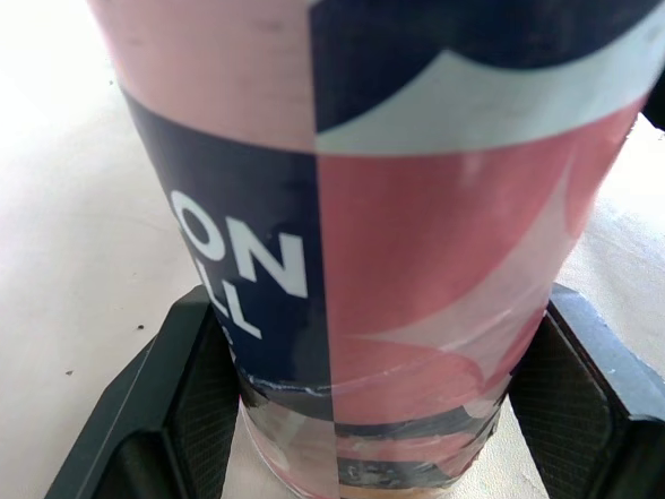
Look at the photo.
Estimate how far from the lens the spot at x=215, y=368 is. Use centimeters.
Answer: Roughly 7.0 centimeters.
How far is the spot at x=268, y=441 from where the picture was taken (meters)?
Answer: Somewhere near 0.075 meters.
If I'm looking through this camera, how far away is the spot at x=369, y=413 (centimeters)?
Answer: Close to 6.0 centimeters.
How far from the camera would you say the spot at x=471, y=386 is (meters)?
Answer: Maybe 0.061 meters.
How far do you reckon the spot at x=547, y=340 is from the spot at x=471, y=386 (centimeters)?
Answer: About 1.6 centimeters.
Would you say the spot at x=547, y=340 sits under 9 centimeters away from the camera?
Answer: Yes
